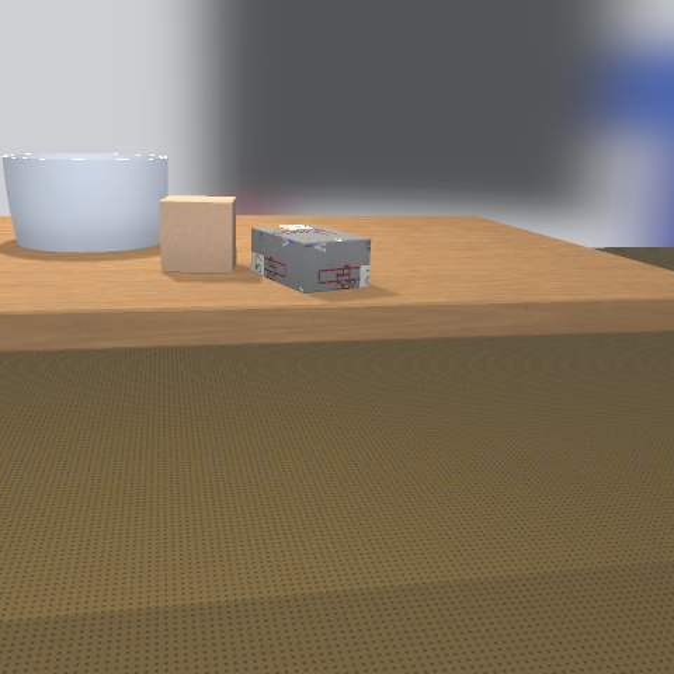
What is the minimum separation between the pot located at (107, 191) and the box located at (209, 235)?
3in.
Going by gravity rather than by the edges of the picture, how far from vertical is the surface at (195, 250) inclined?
0 degrees.
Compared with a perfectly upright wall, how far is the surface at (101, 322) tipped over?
0 degrees.
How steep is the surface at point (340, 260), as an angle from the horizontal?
90 degrees.
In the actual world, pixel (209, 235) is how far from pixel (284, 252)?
3in.
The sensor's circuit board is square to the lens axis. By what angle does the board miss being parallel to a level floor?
74 degrees.
